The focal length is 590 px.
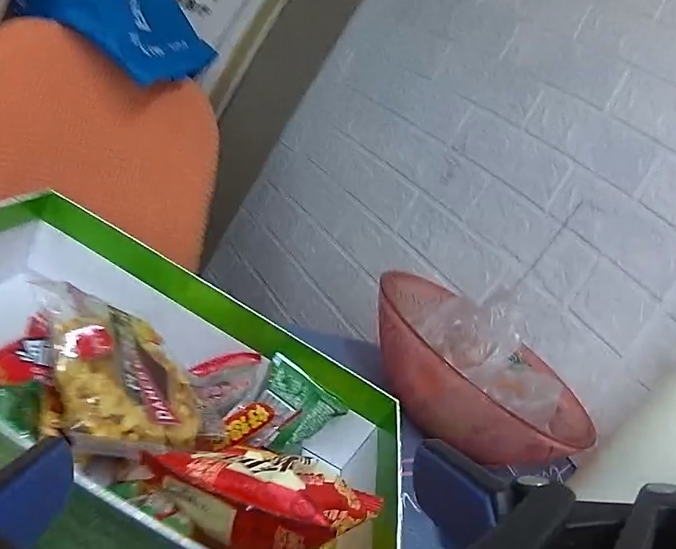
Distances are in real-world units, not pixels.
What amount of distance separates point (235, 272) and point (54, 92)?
58.7cm

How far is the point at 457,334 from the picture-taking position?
0.523 meters

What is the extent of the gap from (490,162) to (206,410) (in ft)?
1.912

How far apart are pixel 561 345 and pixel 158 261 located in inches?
18.29

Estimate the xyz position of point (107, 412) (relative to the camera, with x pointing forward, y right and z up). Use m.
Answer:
(0.238, -0.098, -0.059)

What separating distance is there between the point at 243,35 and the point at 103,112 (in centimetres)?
44.7

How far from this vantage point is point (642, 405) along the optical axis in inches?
18.13

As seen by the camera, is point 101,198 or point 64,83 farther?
point 101,198

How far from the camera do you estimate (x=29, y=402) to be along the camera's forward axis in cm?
22.2

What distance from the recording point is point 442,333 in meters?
0.526

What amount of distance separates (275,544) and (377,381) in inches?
14.02

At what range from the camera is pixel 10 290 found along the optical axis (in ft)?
1.134

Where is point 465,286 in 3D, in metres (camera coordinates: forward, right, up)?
(0.745, 0.162, -0.014)

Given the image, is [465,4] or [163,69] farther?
[465,4]

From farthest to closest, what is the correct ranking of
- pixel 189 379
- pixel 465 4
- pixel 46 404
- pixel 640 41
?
pixel 465 4 > pixel 640 41 > pixel 189 379 > pixel 46 404

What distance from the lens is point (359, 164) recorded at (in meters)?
0.937

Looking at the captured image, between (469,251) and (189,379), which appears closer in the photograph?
(189,379)

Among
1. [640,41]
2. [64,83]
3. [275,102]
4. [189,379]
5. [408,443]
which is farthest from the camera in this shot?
[275,102]

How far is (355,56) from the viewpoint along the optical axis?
0.998 meters

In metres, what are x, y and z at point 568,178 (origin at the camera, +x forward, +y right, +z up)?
(0.671, 0.278, 0.116)

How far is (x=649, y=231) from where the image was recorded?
58.8 cm

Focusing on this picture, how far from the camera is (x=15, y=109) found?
539mm

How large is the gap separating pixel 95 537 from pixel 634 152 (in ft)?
2.144
